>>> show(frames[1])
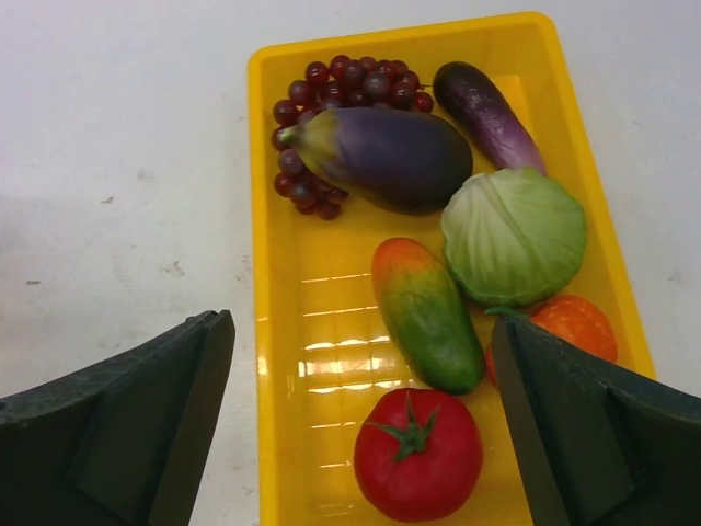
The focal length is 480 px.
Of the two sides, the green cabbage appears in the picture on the right.
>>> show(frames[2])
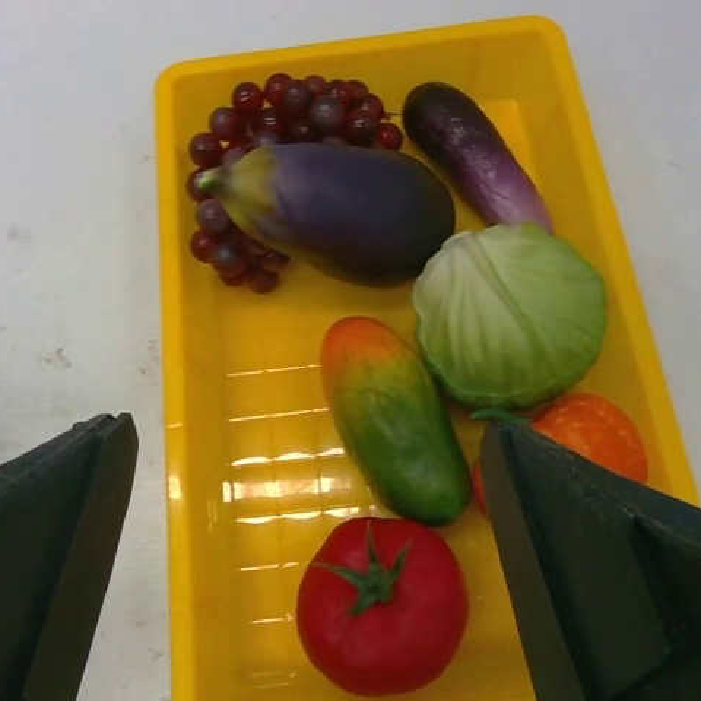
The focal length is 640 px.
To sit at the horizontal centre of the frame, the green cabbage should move left.
